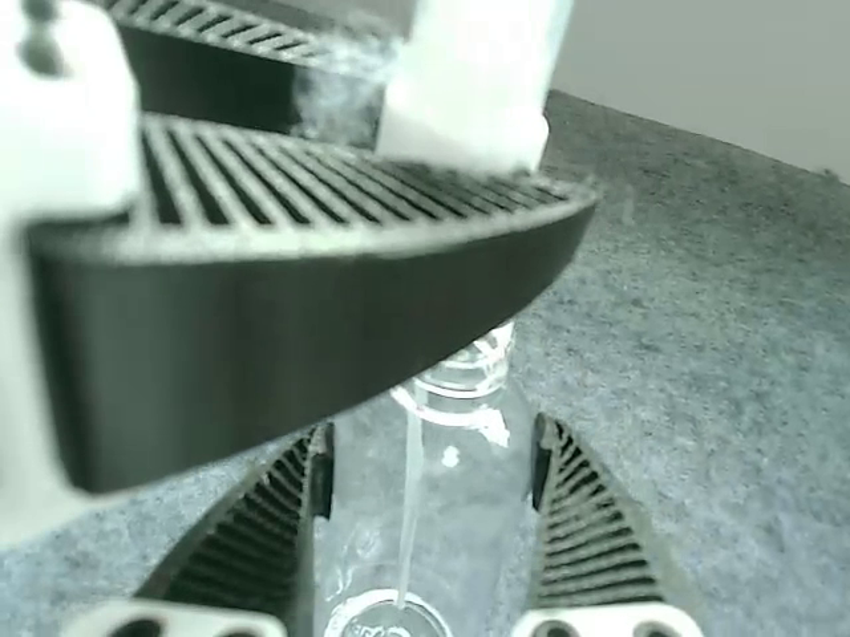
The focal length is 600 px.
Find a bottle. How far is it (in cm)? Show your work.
Pixel: (432, 465)
Opposite edges: (333, 479), (530, 482)
Apparent span = √((530 - 333)² + (482 - 479)²) = 197 px
Real span ≈ 4.0 cm
Distance from the camera = focal length × real span / apparent span = 600 × 4.0 / 197 = 12.2 cm
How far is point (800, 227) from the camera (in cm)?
33.2
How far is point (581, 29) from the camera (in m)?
0.405
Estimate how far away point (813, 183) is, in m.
0.367
